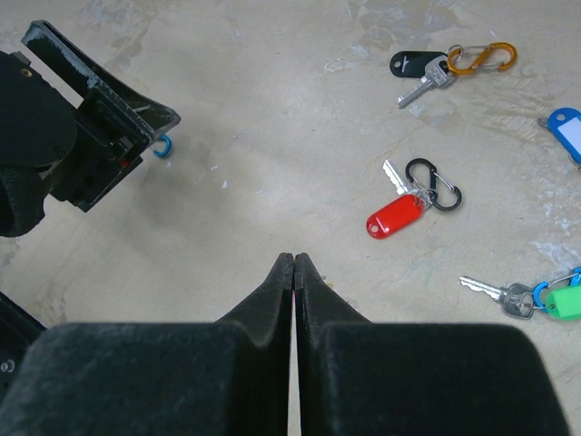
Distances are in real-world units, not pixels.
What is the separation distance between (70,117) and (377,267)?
231 mm

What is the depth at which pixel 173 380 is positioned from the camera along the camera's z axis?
0.102ft

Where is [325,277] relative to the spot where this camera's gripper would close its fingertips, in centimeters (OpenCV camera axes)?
(2.6, 3.1, 15.6)

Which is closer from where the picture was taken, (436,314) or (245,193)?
(436,314)

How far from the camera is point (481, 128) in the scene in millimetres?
279

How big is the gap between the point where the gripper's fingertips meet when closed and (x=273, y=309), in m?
0.063

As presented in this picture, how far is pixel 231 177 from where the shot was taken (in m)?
0.344

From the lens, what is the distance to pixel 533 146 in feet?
0.873

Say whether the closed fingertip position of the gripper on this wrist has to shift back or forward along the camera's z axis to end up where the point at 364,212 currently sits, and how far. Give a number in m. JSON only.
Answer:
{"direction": "forward", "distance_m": 0.151}

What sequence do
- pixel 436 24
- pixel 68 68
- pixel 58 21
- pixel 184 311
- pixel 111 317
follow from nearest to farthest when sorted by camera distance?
pixel 68 68, pixel 436 24, pixel 184 311, pixel 111 317, pixel 58 21

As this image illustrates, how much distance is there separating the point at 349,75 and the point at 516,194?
170mm

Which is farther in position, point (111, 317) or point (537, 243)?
point (111, 317)

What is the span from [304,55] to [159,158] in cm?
18.1

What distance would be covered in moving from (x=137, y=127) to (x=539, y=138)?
29.5 cm

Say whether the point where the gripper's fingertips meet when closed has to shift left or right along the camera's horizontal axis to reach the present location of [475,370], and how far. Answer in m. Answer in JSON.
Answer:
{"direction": "right", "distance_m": 0.017}

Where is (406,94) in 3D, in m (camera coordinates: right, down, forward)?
(0.093, -0.109, 0.300)

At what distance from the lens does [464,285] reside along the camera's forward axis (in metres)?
0.270

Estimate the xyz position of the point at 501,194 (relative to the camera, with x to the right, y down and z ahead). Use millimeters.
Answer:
(156, -21, 270)

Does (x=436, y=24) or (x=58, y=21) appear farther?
(x=58, y=21)

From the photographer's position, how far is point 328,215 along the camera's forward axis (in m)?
0.310

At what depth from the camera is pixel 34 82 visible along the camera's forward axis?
15.3 cm

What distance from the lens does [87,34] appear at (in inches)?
16.90

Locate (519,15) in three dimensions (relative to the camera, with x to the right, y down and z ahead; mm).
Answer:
(177, -164, 279)

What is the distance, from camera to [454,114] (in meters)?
0.287

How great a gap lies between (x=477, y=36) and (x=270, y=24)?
0.624ft

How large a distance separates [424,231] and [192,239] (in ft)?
0.707

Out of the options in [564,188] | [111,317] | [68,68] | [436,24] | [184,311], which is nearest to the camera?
[68,68]
